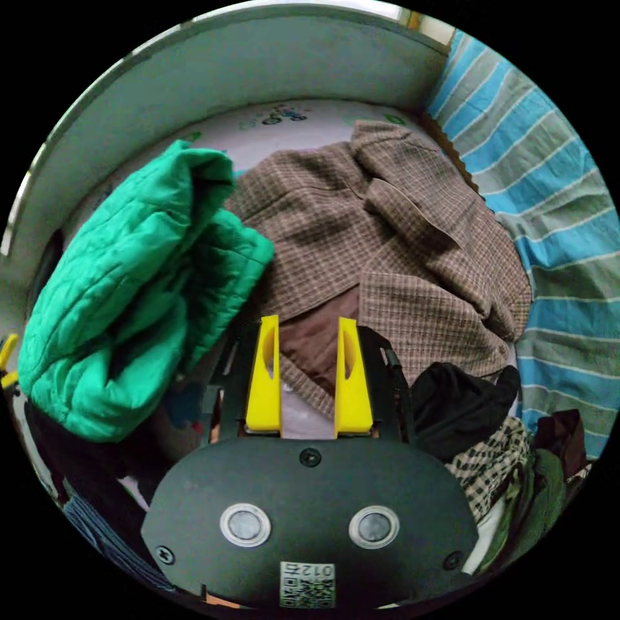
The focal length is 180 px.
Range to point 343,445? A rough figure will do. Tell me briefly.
The distance between the lens and point 343,445 is 2 in.

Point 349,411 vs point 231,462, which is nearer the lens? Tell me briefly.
Of point 349,411 and point 231,462, the camera is closer to point 231,462.

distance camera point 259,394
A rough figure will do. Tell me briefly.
In this image, the depth of point 259,394 is roughly 3 in.

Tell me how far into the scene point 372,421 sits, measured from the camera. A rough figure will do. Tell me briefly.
Point 372,421 lies at roughly 2 in from the camera.

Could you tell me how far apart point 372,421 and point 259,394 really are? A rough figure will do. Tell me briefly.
The Euclidean distance from point 372,421 to point 259,394 measures 2 in.

